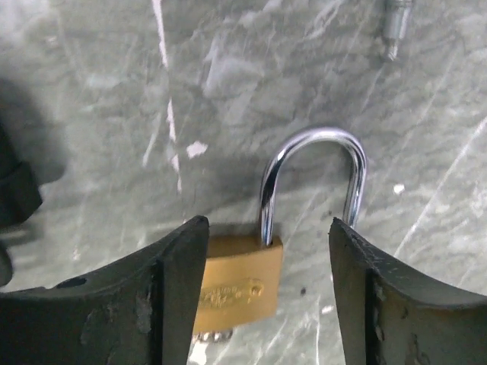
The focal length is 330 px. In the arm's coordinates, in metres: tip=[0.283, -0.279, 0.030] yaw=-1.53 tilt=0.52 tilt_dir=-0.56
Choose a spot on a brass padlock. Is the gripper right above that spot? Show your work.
Brass padlock: pixel (239, 292)
Spot straight below the gripper: (260, 205)
Gap right in the image: about -0.015 m
Gap up in the image: about -0.040 m
Image right, in the arm's axes = (cos(yaw), sin(yaw)) = (cos(-1.53), sin(-1.53)) = (0.041, -0.999)
Image up, in the arm's axes = (-sin(yaw), cos(yaw)) = (0.999, 0.041)
Move = gap right * image right + gap up * image up = -0.015 * (0.041, -0.999) + (-0.040) * (0.999, 0.041) = (-0.041, 0.013) m
Target = tip + move = (0.283, -0.279) + (-0.041, 0.013) = (0.242, -0.266) m
Distance to move = sqrt((-0.041)^2 + 0.013^2) = 0.043 m
Lined up (within 0.02 m)? 0.043 >= 0.02, so no
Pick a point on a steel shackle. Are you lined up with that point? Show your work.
Steel shackle: pixel (324, 133)
Spot straight below the gripper: (260, 205)
Gap right in the image: about 0.031 m
Gap up in the image: about 0.036 m
Image right, in the arm's axes = (cos(yaw), sin(yaw)) = (cos(-1.53), sin(-1.53)) = (0.041, -0.999)
Image up, in the arm's axes = (-sin(yaw), cos(yaw)) = (0.999, 0.041)
Move = gap right * image right + gap up * image up = 0.031 * (0.041, -0.999) + 0.036 * (0.999, 0.041) = (0.037, -0.029) m
Target = tip + move = (0.283, -0.279) + (0.037, -0.029) = (0.320, -0.308) m
Distance to move = sqrt(0.037^2 + (-0.029)^2) = 0.047 m
Lined up (within 0.02 m)? 0.047 >= 0.02, so no
